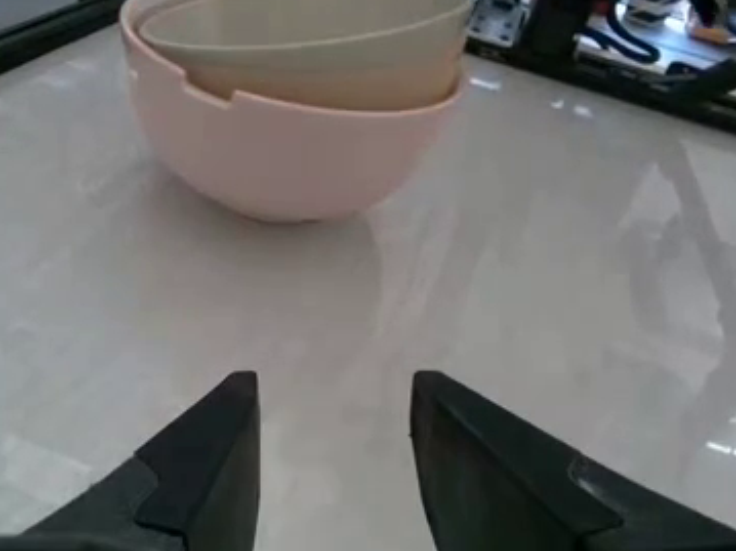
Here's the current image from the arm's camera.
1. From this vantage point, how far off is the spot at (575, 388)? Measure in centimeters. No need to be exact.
The camera is 33 centimeters from the spot at (575, 388).
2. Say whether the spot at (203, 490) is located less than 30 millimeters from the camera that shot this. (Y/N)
N
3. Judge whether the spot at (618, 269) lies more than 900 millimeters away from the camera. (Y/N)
N
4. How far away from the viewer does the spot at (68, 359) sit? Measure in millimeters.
Somewhere near 253 millimeters.
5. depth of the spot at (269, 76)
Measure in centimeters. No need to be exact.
It's about 28 centimeters away.
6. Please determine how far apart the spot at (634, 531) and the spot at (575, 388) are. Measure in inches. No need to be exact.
Around 11 inches.
